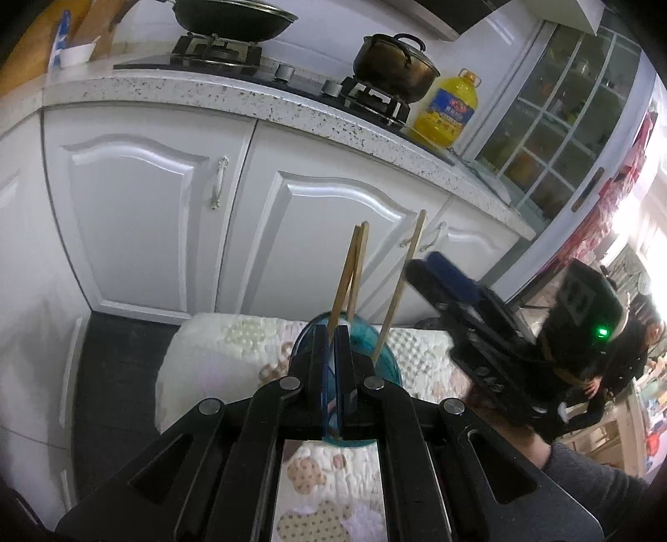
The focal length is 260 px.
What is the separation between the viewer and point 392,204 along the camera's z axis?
53.0 cm

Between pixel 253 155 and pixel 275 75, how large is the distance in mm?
173

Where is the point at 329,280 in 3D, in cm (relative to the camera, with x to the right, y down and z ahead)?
(0.0, 2.1, 69.1)

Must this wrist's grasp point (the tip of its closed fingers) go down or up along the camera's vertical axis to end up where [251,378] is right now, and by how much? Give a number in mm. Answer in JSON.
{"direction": "down", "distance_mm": 100}

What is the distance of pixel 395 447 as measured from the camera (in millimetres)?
51

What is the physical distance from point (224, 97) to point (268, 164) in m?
0.148

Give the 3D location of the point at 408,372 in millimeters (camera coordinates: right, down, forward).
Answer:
(135, 172, 403)

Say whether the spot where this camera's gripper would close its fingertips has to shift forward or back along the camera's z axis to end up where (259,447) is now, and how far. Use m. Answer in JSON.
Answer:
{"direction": "back", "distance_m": 0.080}

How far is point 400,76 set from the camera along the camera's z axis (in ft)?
1.572

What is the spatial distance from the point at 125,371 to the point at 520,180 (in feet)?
5.159

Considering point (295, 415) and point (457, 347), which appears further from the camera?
point (457, 347)

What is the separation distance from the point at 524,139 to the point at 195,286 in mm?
1306

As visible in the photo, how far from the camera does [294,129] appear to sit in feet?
1.197

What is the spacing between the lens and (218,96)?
0.902 ft

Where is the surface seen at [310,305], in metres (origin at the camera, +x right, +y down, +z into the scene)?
(-0.057, 0.100, 0.767)

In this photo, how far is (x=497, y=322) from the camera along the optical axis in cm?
18.2

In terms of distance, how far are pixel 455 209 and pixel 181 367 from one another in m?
0.644

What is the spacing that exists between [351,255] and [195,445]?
18.8 cm

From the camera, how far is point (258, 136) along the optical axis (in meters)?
0.363

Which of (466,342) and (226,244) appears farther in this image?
(226,244)

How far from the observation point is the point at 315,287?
700 millimetres

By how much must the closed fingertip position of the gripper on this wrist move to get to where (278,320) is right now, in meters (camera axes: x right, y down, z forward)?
(-0.077, 0.037, 0.248)

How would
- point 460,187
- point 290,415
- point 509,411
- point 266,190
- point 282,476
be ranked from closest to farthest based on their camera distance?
point 290,415
point 509,411
point 282,476
point 266,190
point 460,187

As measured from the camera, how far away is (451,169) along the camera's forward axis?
47.9 centimetres

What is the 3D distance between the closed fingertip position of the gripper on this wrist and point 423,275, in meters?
0.082

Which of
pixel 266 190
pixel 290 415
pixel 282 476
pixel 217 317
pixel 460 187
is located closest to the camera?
pixel 290 415

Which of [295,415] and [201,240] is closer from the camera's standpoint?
[295,415]
